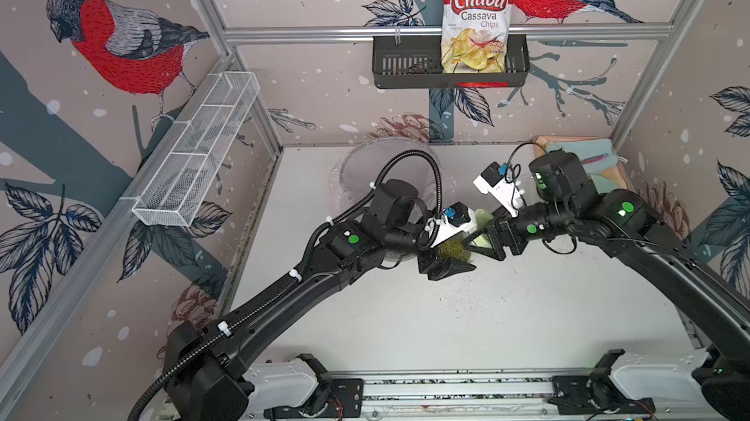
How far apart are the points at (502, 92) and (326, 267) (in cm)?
85.4
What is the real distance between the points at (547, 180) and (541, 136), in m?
0.769
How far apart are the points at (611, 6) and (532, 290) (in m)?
0.774
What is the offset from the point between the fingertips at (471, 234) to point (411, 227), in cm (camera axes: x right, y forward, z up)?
-10.8, -3.6, 1.9
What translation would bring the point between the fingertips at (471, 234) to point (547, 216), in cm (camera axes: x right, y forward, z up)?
10.8, -9.9, 4.5
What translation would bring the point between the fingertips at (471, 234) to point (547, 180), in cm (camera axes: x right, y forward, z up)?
9.4, -13.7, 10.3
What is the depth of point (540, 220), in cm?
55.3
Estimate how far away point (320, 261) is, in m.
0.499
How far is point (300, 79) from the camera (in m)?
1.094
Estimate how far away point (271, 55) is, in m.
1.013
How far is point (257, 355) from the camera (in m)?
0.433
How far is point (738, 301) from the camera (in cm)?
41.0
